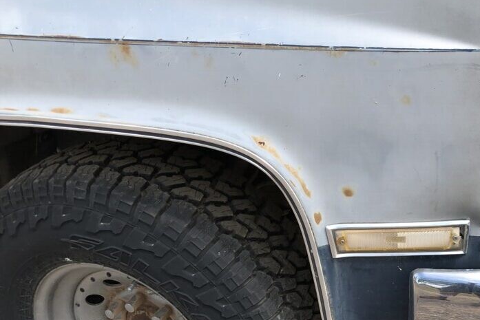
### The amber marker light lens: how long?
Approximately 0.21 m.

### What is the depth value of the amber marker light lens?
Approximately 1.54 m.

